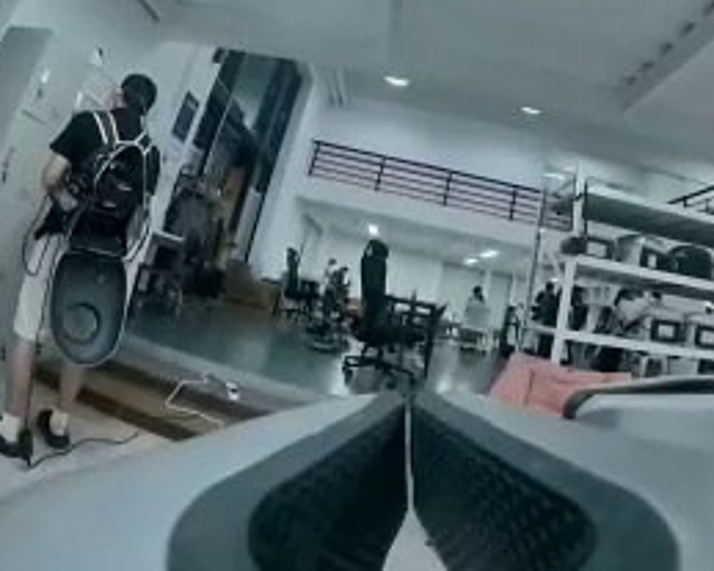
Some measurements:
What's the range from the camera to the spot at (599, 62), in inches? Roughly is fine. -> About 95 inches.
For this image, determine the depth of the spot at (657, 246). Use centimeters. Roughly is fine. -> About 236 centimeters.
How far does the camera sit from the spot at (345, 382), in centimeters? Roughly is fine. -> About 353 centimeters.
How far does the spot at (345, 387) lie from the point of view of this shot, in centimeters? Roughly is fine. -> About 337 centimeters.
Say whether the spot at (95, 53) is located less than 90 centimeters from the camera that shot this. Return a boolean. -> False
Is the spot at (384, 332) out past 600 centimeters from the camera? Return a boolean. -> False
